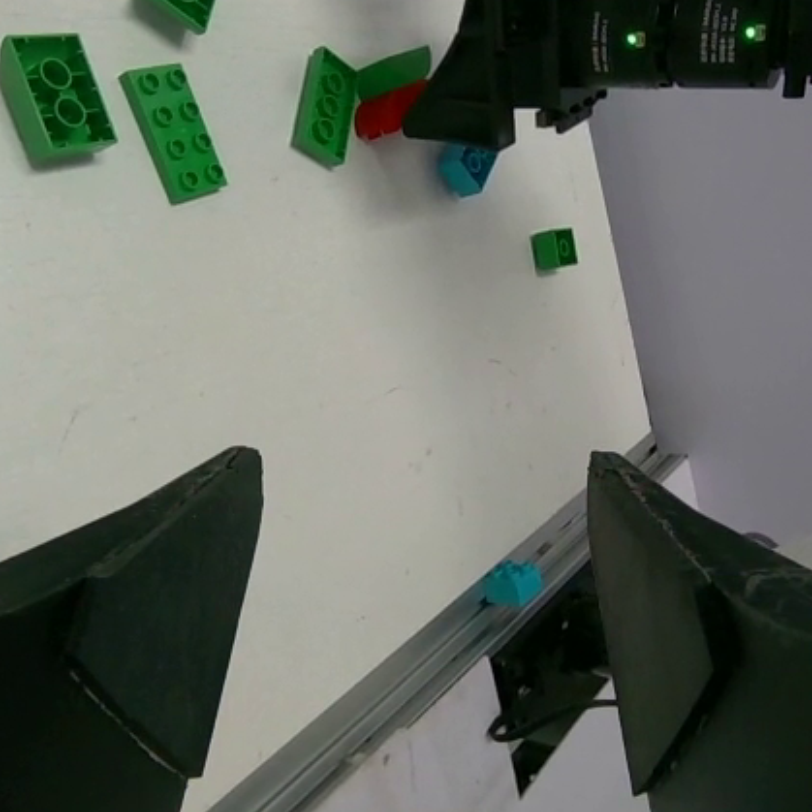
If the green lego at pixel (159, 93) rolls and bumps the small green brick at pixel (406, 68), does the small green brick at pixel (406, 68) get pushed left or right as the camera sees it?

right

Which direction, right or left, must x grow across the image so that the small green brick at pixel (406, 68) gets a larger x than the green lego at pixel (159, 93)?

right

